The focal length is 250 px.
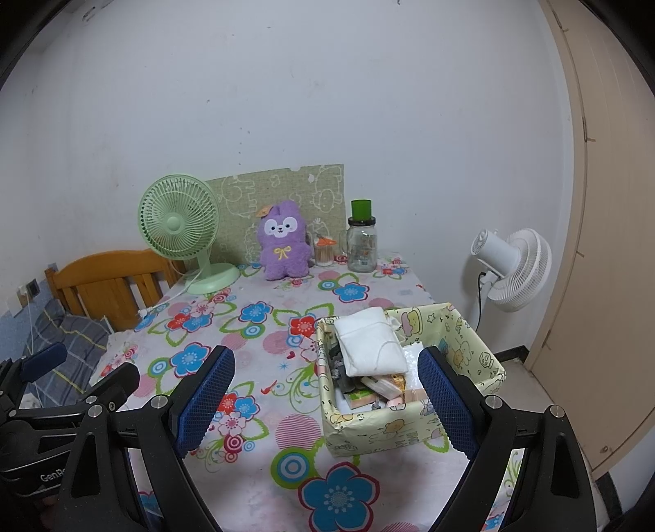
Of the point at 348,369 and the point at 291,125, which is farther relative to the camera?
the point at 291,125

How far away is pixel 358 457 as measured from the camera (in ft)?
0.777

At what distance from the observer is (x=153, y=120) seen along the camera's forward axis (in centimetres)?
54.7

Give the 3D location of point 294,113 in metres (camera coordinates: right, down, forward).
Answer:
(-0.089, -0.473, 0.599)

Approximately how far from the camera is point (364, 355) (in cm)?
25.0

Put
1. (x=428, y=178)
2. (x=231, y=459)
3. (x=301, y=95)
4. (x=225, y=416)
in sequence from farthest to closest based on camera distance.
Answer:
(x=428, y=178), (x=301, y=95), (x=225, y=416), (x=231, y=459)

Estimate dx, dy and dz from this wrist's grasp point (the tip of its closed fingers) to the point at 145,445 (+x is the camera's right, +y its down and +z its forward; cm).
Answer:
(-5.2, 1.1, -8.3)

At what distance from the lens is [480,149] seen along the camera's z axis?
64.6cm

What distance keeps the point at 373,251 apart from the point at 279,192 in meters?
0.323

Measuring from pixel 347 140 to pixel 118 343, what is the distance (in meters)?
0.927

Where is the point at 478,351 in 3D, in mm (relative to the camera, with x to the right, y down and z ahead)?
(181, 84, 251)

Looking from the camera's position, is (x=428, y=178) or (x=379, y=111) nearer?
(x=379, y=111)

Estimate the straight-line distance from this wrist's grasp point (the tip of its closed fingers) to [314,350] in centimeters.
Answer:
29.9

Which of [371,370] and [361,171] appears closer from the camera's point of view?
[371,370]

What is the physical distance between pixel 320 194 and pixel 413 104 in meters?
0.412

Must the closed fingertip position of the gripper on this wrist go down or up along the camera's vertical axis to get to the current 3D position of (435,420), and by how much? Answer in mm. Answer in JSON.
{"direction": "down", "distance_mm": 105}

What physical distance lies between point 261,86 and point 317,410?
0.789 meters

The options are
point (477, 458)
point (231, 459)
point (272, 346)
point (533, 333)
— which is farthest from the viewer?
point (533, 333)

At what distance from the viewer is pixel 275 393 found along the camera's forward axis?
33.4 cm

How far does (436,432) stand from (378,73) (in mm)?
841

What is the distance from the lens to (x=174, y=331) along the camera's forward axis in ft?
1.553

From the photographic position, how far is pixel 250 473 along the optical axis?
0.719ft

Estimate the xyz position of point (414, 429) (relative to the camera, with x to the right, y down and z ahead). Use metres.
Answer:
(0.088, 0.148, 0.208)

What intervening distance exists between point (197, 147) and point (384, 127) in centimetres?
56.2

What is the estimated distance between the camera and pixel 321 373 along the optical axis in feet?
0.795

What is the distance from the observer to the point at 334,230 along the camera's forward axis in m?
0.763

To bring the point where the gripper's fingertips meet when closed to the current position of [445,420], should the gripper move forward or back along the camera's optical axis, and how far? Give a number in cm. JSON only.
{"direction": "back", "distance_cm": 5.0}
